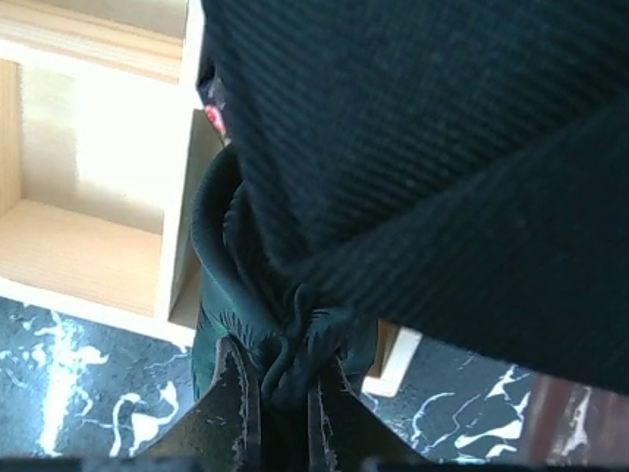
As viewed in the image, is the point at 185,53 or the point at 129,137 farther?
the point at 129,137

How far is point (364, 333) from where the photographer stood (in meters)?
0.134

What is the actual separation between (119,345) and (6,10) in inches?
5.65

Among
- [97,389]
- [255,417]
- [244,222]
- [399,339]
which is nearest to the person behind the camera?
[255,417]

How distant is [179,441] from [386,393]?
0.392 ft

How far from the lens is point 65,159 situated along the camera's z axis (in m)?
0.231

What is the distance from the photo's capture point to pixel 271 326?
0.386 feet

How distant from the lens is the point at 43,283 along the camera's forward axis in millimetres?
194

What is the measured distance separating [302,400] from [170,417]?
0.614 feet

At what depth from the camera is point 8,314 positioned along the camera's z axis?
259 mm

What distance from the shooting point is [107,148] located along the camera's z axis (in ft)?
0.746

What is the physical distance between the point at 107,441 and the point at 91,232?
128mm

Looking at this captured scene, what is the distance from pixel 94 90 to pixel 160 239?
6.3 centimetres

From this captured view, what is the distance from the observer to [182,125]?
16.7 centimetres

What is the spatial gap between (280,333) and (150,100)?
0.134 meters

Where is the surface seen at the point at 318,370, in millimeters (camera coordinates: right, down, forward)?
(1, 28, 118)

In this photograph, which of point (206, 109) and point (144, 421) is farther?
point (144, 421)

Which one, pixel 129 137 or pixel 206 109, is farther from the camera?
pixel 129 137

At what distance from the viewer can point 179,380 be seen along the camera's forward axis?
0.265 meters

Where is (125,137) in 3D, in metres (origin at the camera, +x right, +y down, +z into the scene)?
(-0.074, -0.039, 0.225)

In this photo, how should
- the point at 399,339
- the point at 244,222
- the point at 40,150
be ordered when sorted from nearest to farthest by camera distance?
the point at 244,222, the point at 399,339, the point at 40,150

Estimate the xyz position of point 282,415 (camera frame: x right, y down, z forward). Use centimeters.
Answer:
(-0.6, 3.6, 11.1)

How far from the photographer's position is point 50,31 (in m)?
0.180
